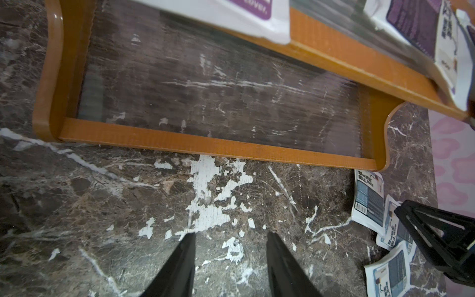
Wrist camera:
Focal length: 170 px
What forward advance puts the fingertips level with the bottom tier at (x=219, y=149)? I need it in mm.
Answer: 120 millimeters
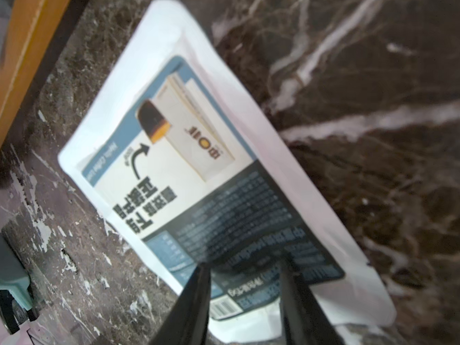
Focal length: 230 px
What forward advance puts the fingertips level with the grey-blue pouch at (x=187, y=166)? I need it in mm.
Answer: 20 millimeters
